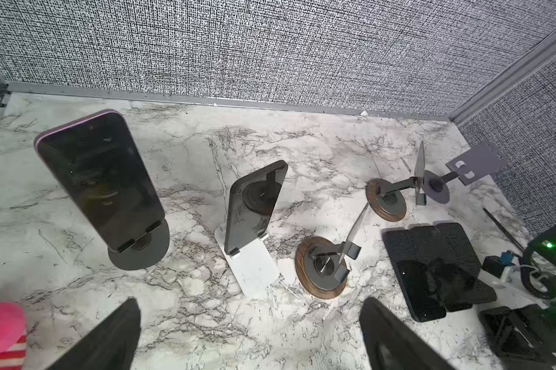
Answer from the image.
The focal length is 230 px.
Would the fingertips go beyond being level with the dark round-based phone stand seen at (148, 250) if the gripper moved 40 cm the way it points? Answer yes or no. Yes
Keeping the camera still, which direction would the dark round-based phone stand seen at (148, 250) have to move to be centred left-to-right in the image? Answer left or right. right
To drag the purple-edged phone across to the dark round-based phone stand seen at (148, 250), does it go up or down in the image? down
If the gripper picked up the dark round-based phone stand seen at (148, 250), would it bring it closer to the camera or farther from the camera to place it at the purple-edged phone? closer
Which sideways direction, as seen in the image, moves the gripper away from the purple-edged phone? right
